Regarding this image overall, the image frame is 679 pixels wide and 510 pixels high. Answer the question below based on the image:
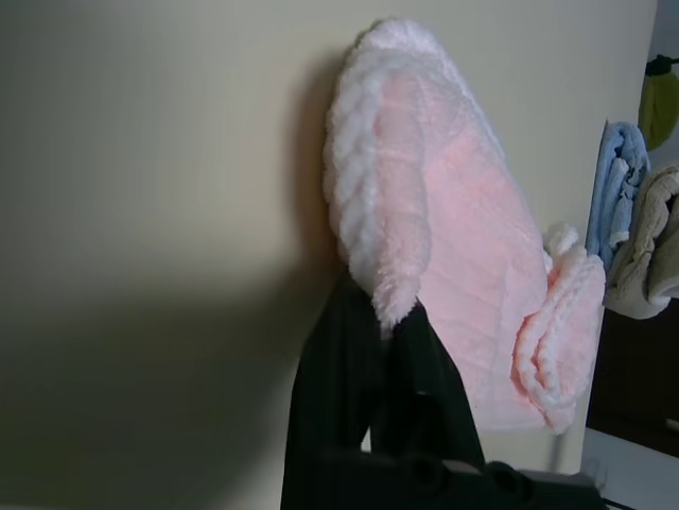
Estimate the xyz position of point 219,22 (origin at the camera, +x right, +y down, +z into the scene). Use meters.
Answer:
(-0.036, -0.071, 0.125)

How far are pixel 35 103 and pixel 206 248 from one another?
5.2 cm

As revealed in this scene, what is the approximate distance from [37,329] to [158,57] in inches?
2.98

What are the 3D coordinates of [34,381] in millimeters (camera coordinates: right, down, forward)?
(-70, 29, 96)

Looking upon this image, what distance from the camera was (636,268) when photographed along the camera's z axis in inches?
16.03

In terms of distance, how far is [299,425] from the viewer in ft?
0.252

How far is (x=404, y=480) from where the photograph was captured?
0.060m

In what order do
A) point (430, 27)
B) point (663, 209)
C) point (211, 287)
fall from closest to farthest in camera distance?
point (211, 287)
point (430, 27)
point (663, 209)

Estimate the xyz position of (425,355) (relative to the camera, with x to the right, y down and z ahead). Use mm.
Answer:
(19, 21, 91)

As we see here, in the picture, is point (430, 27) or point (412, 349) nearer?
point (412, 349)

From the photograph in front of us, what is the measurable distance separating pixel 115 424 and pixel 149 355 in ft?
0.062

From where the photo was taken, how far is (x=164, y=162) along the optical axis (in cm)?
11.3

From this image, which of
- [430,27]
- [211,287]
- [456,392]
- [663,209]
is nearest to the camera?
[456,392]

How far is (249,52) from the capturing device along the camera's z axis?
133 millimetres

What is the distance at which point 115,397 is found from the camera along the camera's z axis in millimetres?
109

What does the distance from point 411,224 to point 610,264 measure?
1.332 feet

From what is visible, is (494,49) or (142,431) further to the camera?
(494,49)

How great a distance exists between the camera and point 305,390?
0.274 ft

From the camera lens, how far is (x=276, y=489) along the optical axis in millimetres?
145

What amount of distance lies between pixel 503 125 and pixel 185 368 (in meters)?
0.234

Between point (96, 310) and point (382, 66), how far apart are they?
0.111 metres

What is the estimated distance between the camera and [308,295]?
155mm
